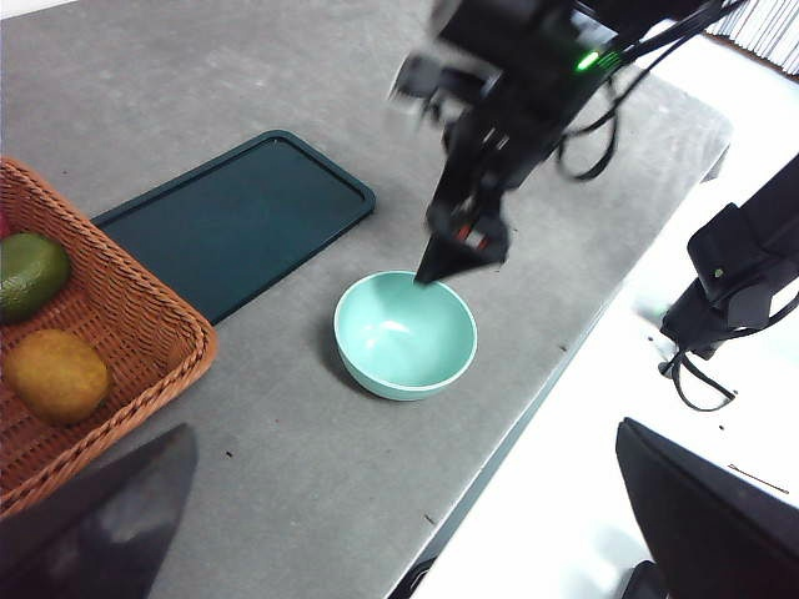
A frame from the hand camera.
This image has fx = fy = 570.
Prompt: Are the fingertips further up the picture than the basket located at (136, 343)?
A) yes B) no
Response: B

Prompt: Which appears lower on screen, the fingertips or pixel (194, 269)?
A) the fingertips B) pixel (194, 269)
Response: A

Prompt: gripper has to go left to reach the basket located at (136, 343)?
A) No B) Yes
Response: B

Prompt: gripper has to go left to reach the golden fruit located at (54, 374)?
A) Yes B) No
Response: A

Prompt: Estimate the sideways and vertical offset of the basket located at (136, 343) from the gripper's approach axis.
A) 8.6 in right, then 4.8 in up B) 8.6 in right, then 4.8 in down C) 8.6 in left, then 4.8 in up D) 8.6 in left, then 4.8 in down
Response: D

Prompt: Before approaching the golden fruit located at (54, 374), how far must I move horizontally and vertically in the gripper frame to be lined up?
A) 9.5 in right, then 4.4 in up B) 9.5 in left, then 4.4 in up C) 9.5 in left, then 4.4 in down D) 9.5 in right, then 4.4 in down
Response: C

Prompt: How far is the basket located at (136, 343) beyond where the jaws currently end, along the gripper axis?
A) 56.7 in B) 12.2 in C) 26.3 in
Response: B

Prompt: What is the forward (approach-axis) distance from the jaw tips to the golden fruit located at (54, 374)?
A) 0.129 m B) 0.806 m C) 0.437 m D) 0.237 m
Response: D

